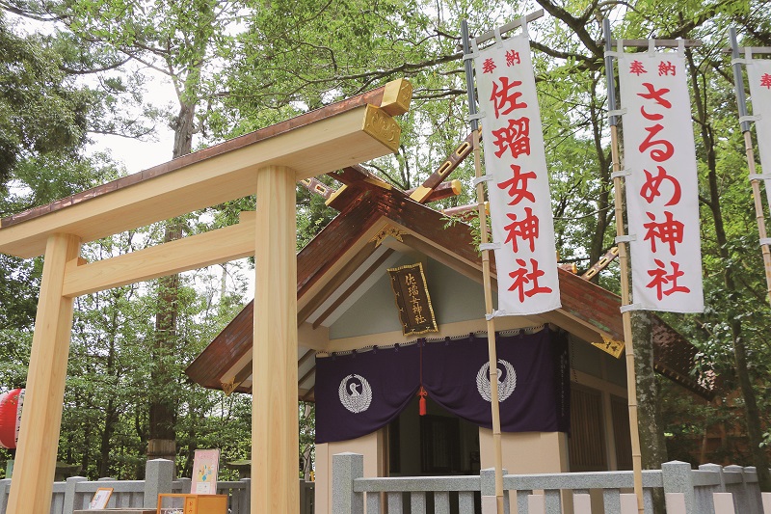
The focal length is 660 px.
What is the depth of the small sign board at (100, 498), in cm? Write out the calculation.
Edges: (88, 509), (112, 488)
True span ≈ 33.6 cm
Span in pixels = √((112 − 88)² + (509 − 488)²) = 32 px
Distance from the camera = focal length × true span ÷ span in pixels = 660 × 33.6 ÷ 32 = 693.0 cm
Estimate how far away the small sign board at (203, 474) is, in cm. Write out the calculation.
Edges: (207, 449), (202, 494)
True span ≈ 40.1 cm
Span in pixels = √((207 − 202)² + (494 − 449)²) = 45 px
Distance from the camera = focal length × true span ÷ span in pixels = 660 × 40.1 ÷ 45 = 588.1 cm
